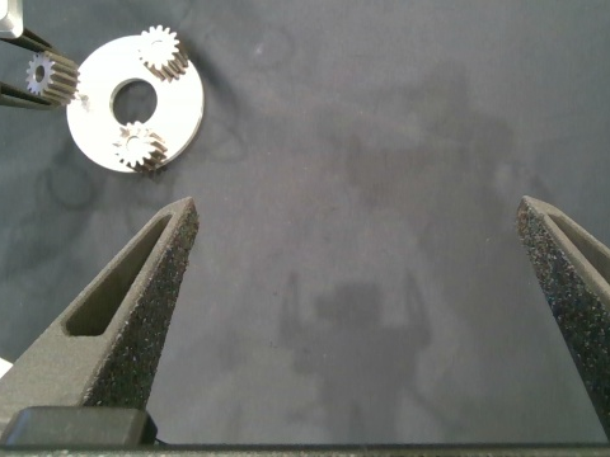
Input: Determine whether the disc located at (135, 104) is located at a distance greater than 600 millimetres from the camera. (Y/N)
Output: N
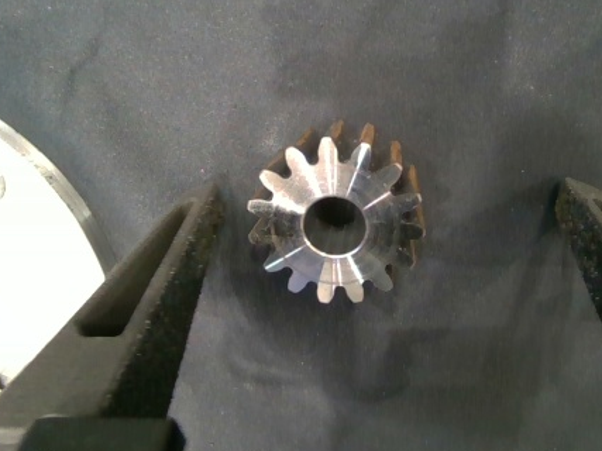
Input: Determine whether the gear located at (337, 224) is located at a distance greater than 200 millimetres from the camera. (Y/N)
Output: N
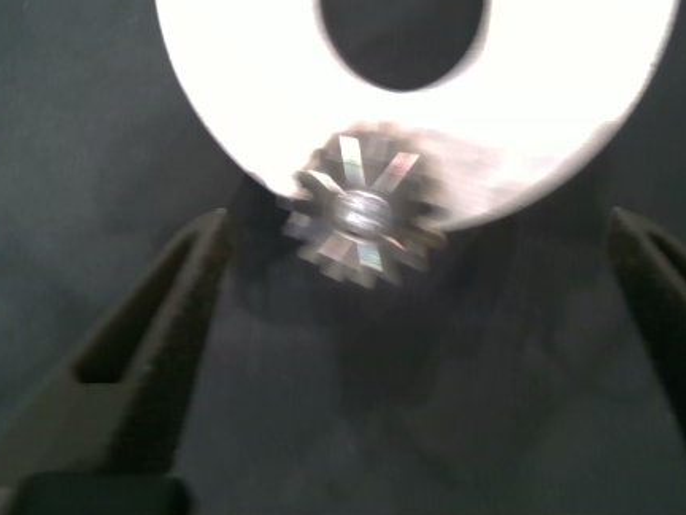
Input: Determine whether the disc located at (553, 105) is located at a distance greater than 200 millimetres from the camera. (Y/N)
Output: N
